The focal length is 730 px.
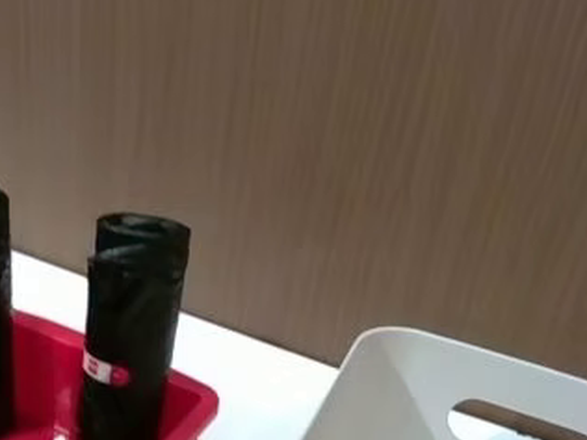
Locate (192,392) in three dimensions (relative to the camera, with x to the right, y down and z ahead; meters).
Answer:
(-0.055, 0.094, 0.391)

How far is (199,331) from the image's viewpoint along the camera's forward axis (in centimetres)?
57.7

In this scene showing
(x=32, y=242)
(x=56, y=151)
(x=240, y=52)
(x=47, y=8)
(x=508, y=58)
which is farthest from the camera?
(x=32, y=242)

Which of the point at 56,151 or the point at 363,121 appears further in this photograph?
the point at 56,151

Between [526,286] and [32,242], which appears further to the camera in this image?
[32,242]

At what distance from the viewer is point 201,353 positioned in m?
0.548

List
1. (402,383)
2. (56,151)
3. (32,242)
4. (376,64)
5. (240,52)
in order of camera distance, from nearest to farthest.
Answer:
(402,383) → (376,64) → (240,52) → (56,151) → (32,242)

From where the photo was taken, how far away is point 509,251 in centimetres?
48.1

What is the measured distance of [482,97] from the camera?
1.496 feet

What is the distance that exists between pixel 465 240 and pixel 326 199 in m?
0.098

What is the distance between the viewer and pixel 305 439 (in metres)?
0.303

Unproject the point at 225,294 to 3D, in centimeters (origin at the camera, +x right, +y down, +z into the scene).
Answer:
(-5.4, 5.9, 57.5)

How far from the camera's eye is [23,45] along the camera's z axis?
0.565 meters

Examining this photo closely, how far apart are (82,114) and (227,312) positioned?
0.631 feet

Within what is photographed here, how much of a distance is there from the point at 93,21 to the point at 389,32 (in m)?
0.218

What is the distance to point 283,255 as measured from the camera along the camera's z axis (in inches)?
21.41

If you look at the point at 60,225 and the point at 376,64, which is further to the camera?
the point at 60,225

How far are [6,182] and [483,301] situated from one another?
15.84 inches

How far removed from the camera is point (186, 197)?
0.558 metres

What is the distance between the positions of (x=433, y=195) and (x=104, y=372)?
0.804 feet

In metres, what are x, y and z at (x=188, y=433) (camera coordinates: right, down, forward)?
(-0.053, 0.108, 0.359)

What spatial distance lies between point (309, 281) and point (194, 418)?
0.631 feet

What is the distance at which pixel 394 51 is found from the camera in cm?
46.6
